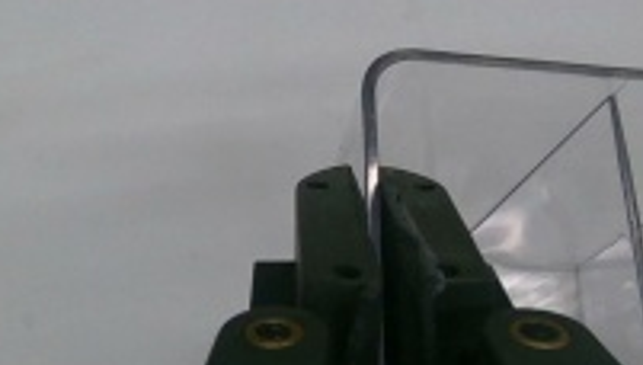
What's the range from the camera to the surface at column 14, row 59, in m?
around 0.208m
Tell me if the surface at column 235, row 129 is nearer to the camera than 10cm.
no
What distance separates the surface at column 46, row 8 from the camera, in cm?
around 21.7cm
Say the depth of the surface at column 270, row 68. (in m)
around 0.220m
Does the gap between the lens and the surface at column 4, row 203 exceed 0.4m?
no
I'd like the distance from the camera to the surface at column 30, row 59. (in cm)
around 20.9cm
